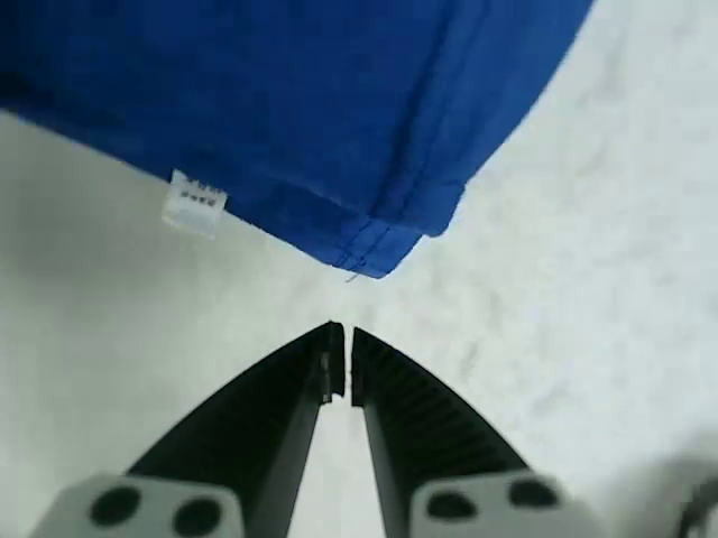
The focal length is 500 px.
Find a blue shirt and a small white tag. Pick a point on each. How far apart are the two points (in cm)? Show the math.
Blue shirt: at (281, 101), depth ≈ 13.7 cm
Small white tag: at (193, 201), depth ≈ 15.0 cm
Gap in the image plane ≈ 3.8 cm
Depth gap = 15.0 − 13.7 = 1.3 cm
Distance = √(gap in the image plane² + depth gap²) = √(3.8² + 1.3²) = 4.0 cm
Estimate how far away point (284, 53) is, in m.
0.131
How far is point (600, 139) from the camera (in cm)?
14.1
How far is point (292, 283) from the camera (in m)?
0.166
